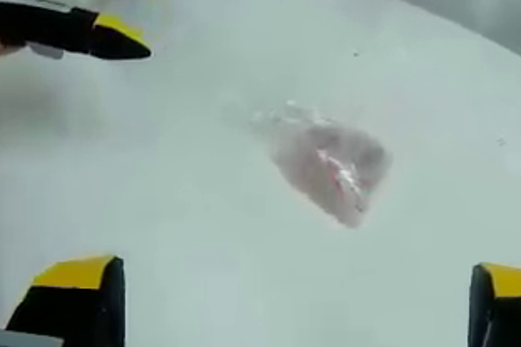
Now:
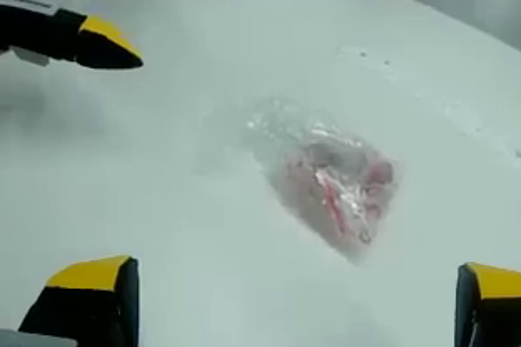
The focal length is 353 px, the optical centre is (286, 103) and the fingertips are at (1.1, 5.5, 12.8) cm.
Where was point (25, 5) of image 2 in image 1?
[42, 4]
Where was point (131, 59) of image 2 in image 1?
[142, 50]
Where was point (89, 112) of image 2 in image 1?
[100, 106]
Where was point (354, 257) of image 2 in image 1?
[349, 243]
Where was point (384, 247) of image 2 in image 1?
[376, 230]
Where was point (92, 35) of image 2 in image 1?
[105, 30]
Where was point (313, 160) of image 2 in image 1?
[313, 152]
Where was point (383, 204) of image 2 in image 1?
[375, 191]
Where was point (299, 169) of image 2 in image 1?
[301, 160]
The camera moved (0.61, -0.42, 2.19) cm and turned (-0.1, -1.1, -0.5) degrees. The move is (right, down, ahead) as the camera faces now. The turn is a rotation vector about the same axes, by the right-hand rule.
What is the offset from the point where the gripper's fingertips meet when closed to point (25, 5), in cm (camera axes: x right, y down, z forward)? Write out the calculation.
In image 1: (42, 4)
Lens distortion: too large to triangulate
Depth ≈ 18.8 cm
Right of the camera ≈ -18.0 cm
Down from the camera ≈ -6.8 cm
Offset = (right, down, depth) − fingertips = (-18.0, -6.8, 18.8) − (1.1, 5.5, 12.8) = (-19.1, -12.3, 6.0) cm
Would the fingertips close on that exact spot? no
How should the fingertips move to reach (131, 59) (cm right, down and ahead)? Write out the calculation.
In image 1: (142, 50)
Lens distortion: too large to triangulate
Depth ≈ 21.9 cm
Right of the camera ≈ -10.4 cm
Down from the camera ≈ -3.0 cm
Offset = (right, down, depth) − fingertips = (-10.4, -3.0, 21.9) − (1.1, 5.5, 12.8) = (-11.5, -8.5, 9.1) cm
Would the fingertips close on that exact spot? no
